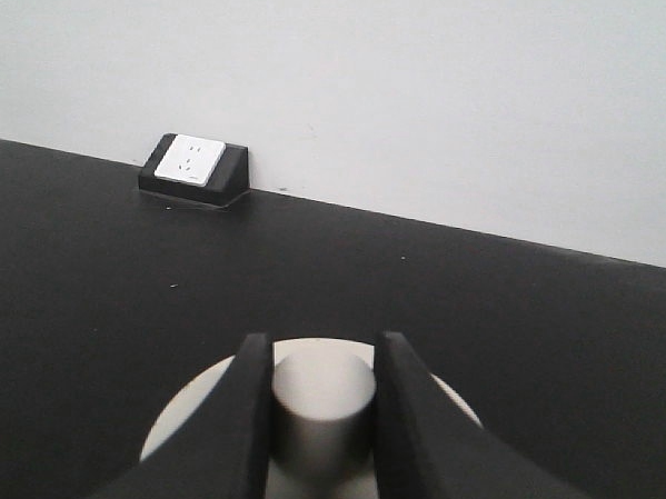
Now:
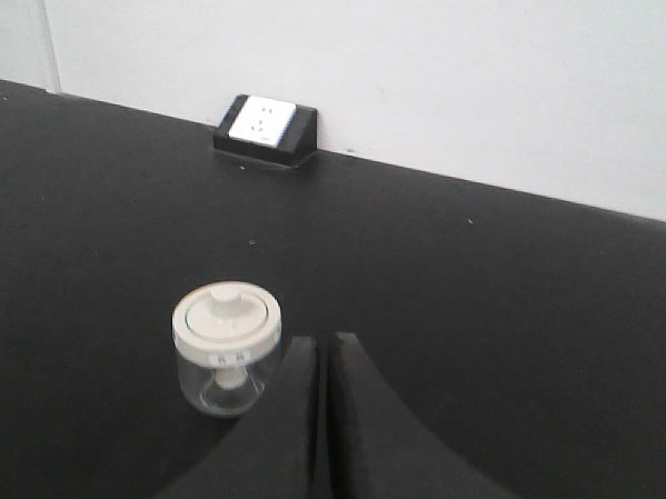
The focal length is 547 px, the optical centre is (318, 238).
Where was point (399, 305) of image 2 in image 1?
hidden
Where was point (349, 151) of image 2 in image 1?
[282, 190]
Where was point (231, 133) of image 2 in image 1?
[157, 173]
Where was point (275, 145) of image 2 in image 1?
[203, 184]
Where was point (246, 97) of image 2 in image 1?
[173, 136]
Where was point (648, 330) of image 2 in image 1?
[580, 362]
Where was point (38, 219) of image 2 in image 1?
out of view
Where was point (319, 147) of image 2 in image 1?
[251, 186]
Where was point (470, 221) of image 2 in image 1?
[403, 258]
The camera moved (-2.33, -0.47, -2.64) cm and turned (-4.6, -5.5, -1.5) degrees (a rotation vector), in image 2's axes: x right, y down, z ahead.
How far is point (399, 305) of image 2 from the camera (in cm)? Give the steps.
Match in image 1: hidden, so can't triangulate
Estimated depth ≈ 55.9 cm
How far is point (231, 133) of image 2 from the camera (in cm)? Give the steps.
Match in image 1: (157, 173)
Lens distortion: small
Without the rotation = (157, 173) rotated by (4.6, 5.5, 1.5) degrees = (213, 126)
Shift in x = 213 - 231 = -18 px
Pixels from centre = 213 - 318 = -105 px
Depth = (focal length × move right - pixels from centre × move ahead) / shift = (547 × (-2.33) - (-105) × (-2.64)) / (-18) = (-1274.51 - 277.2) / (-18) = -1551.71 / (-18) = 86.2 cm
